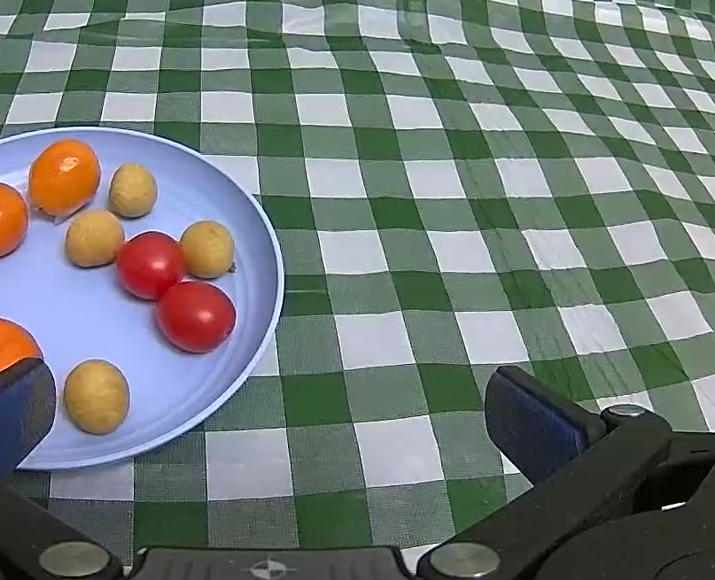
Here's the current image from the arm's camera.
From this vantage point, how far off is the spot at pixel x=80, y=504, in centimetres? 23.5
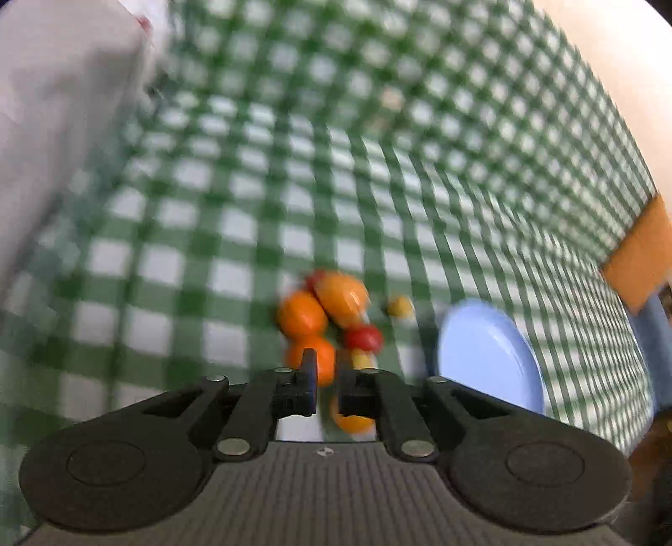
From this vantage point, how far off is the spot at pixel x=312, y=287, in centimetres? 28.0
